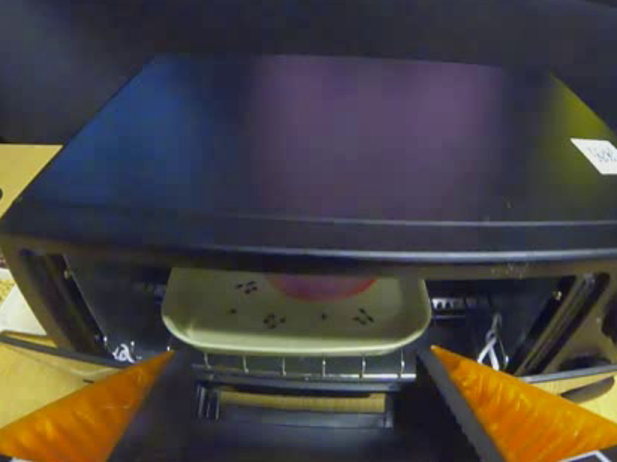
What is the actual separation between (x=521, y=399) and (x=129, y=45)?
0.661 m

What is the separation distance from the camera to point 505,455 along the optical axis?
0.089 m

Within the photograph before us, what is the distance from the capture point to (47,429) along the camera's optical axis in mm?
96

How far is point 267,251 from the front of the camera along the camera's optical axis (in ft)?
0.559

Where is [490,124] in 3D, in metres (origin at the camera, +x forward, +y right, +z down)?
(0.245, 0.098, -0.063)

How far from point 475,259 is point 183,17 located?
0.570 meters

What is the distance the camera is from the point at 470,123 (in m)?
0.247

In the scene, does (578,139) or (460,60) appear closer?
(578,139)

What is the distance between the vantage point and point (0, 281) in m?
0.356

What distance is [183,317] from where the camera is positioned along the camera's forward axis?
10.58 inches

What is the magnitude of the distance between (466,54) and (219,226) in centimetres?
58.3

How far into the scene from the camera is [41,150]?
22.78 inches

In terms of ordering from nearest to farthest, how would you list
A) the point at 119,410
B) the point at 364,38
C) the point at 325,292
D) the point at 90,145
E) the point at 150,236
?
1. the point at 119,410
2. the point at 150,236
3. the point at 90,145
4. the point at 325,292
5. the point at 364,38

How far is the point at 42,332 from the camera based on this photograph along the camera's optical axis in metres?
0.321

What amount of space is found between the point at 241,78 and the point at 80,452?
258 mm

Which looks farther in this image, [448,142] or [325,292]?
[325,292]

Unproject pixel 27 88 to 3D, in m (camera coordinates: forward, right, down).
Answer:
(0.622, -0.425, -0.232)

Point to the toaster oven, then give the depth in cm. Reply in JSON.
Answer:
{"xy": [361, 208], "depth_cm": 18.9}
